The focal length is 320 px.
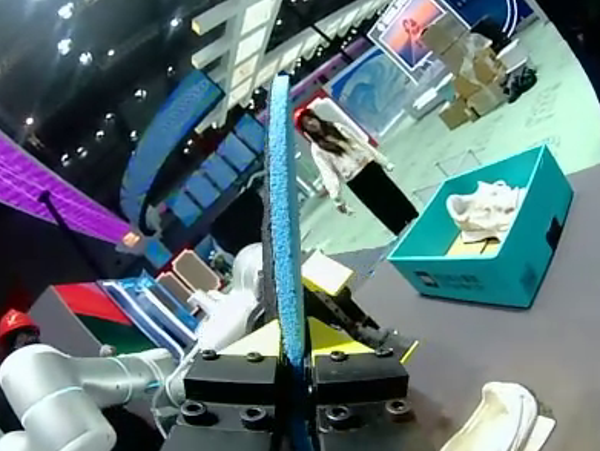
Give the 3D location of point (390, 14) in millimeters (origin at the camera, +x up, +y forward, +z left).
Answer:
(4952, 6316, -2181)

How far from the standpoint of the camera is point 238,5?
625.1 centimetres

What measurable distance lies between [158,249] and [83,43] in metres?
4.942

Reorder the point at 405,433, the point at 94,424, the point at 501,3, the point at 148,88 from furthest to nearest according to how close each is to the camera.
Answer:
1. the point at 148,88
2. the point at 501,3
3. the point at 94,424
4. the point at 405,433

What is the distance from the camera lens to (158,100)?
7.035 meters

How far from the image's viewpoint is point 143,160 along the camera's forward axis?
23.048 ft

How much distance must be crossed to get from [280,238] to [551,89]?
384.4 centimetres

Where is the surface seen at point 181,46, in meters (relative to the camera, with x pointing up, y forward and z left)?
(4.173, 6.464, 2.793)

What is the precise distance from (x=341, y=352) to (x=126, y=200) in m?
8.133

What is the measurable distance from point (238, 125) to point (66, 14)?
4738 millimetres

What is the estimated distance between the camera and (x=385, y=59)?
282.76 inches

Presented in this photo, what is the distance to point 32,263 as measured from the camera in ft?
17.188

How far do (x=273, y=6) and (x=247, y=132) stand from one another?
348.2cm

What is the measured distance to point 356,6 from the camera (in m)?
7.301

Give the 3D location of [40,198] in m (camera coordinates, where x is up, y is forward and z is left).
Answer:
(0.531, 6.139, 6.391)

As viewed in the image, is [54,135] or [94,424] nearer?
[94,424]

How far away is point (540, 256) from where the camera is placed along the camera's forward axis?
468mm

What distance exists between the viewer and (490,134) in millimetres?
3207

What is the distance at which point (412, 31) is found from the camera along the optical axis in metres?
6.232

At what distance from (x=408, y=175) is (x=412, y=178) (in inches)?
12.07

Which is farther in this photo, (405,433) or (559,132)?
(559,132)

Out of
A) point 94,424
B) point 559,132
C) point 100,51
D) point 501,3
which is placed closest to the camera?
point 94,424

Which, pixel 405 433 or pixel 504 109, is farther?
pixel 504 109
